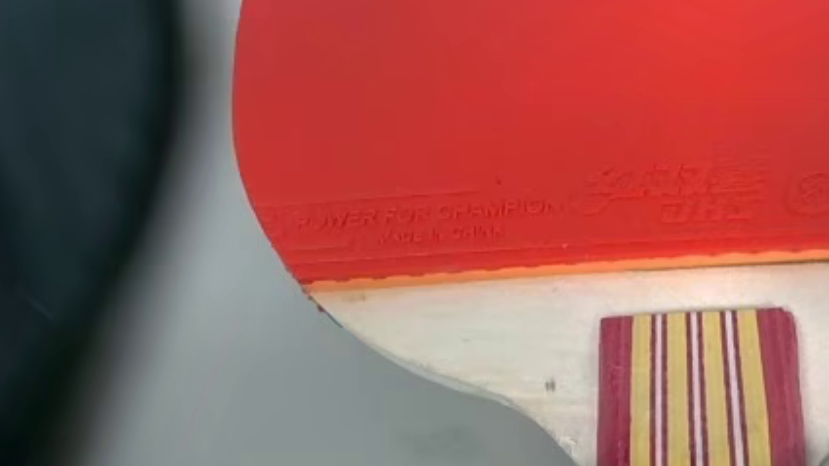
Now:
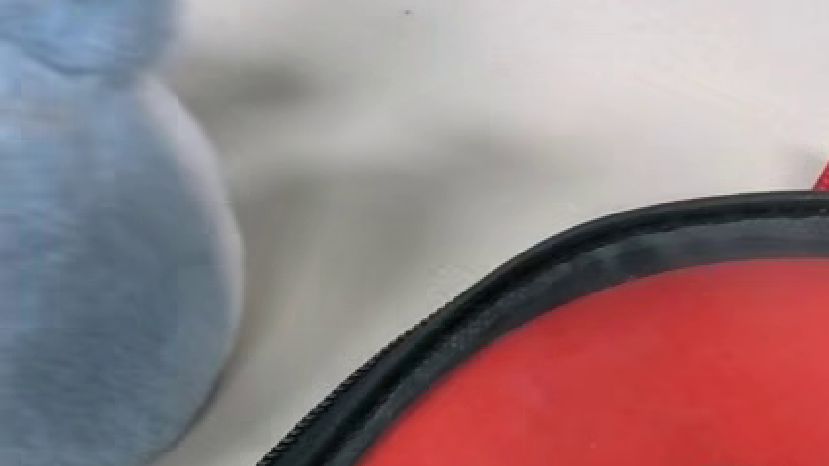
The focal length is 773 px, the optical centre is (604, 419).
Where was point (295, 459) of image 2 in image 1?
out of view
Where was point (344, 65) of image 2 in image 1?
out of view
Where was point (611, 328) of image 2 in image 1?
out of view
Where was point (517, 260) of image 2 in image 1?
out of view
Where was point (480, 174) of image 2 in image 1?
out of view
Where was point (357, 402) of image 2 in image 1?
out of view
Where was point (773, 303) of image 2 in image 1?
out of view
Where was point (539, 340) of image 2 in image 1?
out of view
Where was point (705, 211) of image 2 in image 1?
out of view
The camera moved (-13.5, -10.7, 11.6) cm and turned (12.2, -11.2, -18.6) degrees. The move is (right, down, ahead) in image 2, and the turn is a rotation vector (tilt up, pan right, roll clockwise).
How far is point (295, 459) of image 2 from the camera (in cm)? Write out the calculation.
Same point in image 1: out of view, so can't triangulate
Depth ≈ 11.3 cm
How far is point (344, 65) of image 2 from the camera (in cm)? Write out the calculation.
Same point in image 1: out of view, so can't triangulate
Depth ≈ 18.5 cm
